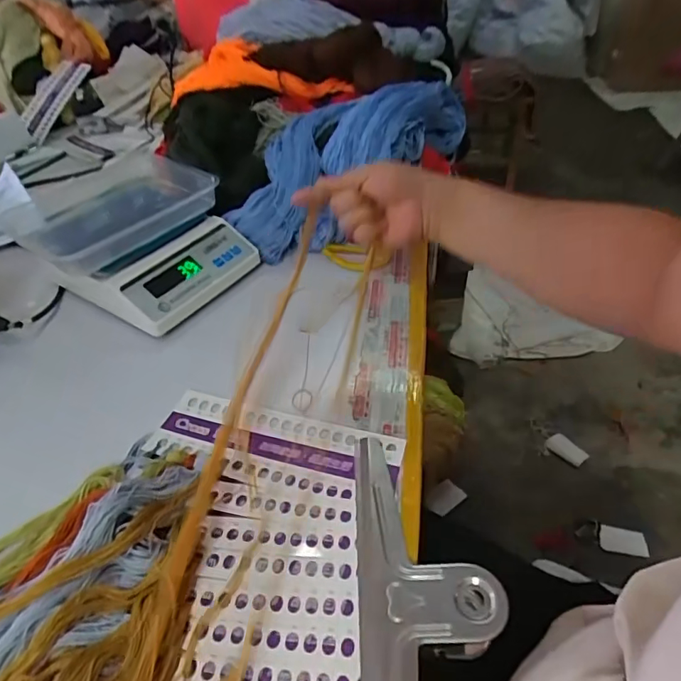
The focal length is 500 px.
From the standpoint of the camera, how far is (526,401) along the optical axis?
126.8 cm

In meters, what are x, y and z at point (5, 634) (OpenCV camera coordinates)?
(-0.225, 0.197, 0.332)

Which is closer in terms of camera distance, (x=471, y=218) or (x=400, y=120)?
(x=471, y=218)

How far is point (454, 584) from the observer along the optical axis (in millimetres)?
375

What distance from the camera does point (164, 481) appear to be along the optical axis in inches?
16.69

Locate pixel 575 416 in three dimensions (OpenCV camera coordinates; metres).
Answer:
(0.589, 0.190, 1.242)

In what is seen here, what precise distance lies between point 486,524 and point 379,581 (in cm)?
74.0

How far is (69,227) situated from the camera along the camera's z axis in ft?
2.23

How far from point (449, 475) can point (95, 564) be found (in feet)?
2.84

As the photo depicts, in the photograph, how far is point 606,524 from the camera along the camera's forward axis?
1023 mm

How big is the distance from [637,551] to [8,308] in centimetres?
117.6

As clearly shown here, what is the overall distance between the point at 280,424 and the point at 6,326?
1.201 feet

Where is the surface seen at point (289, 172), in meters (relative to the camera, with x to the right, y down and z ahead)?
(-0.070, -0.233, 0.686)

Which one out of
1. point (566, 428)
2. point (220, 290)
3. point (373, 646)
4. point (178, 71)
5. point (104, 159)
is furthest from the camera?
point (566, 428)

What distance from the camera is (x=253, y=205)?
2.203 feet

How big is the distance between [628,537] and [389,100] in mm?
952

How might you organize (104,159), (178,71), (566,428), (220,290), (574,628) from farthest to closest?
(566,428) → (178,71) → (104,159) → (220,290) → (574,628)

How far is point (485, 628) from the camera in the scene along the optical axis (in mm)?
352

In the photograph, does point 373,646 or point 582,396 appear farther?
point 582,396

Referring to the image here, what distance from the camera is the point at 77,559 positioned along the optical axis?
36.2 centimetres

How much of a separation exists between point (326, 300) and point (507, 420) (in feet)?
2.36

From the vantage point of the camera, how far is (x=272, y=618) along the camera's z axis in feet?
1.21

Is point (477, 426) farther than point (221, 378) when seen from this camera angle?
Yes
